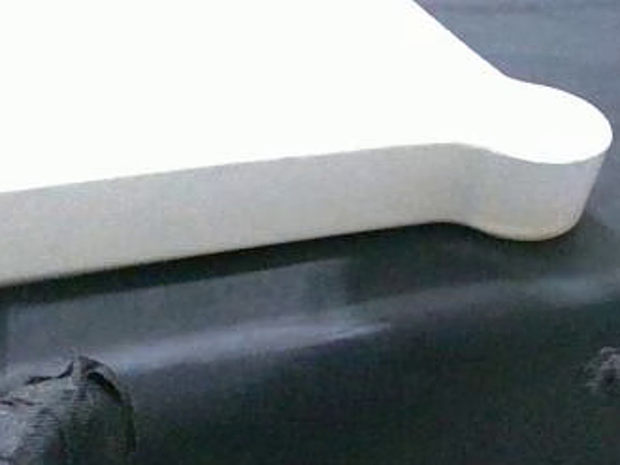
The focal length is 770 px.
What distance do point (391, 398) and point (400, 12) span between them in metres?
0.21

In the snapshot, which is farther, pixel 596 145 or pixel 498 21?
pixel 498 21

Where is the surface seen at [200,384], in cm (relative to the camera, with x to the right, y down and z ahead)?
(-2.8, 3.9, 19.8)

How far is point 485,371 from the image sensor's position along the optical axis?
0.716ft

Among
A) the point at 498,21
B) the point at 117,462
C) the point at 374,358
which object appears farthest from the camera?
the point at 498,21

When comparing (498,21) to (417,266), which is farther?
(498,21)

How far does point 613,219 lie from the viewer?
248 mm

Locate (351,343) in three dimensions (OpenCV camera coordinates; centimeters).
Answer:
(1.1, 3.0, 20.4)

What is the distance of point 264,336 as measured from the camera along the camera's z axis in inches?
7.96

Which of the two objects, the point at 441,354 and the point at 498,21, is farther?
the point at 498,21

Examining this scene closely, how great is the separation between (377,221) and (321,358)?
0.05 m

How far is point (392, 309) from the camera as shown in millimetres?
211

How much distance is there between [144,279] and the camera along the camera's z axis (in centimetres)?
21.7

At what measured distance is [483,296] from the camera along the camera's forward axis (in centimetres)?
21.6

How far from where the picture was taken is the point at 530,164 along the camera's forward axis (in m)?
0.23

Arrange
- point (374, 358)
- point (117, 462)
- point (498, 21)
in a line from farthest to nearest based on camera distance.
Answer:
point (498, 21), point (374, 358), point (117, 462)

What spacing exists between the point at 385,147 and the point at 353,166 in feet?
0.04

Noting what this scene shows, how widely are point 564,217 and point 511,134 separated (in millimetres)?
30

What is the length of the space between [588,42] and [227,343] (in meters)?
0.28

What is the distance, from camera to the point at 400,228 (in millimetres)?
239

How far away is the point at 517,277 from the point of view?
221mm

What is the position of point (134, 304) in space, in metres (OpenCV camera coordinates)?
(-0.047, 0.019, 0.209)

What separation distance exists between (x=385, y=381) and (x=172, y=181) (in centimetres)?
7.9
